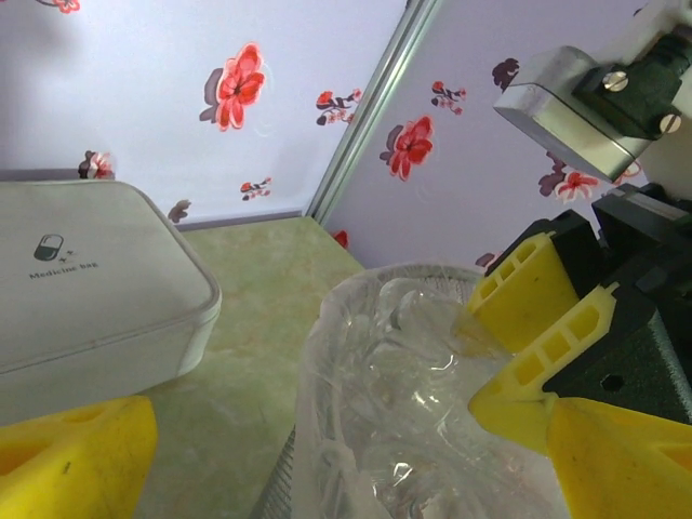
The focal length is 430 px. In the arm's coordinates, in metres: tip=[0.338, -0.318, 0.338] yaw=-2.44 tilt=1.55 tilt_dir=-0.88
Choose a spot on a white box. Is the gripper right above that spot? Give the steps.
White box: at (111, 303)
Spot straight below the gripper: below the image
Error right in the image ≈ -0.124 m
Error up in the image ≈ 0.223 m
Image right, in the arm's axes = (cos(yaw), sin(yaw)) = (cos(-2.44), sin(-2.44)) = (-0.764, -0.645)
Image up, in the arm's axes = (-sin(yaw), cos(yaw)) = (0.645, -0.764)
Move = error right × image right + error up × image up = -0.124 × (-0.764, -0.645) + 0.223 × (0.645, -0.764) = (0.239, -0.090) m
Goal = tip + move = (0.338, -0.318) + (0.239, -0.090) = (0.577, -0.408) m
Length of the move = √(0.239² + (-0.090)²) = 0.255 m
Lined up (within 0.02 m)? 0.255 ≥ 0.02, so no
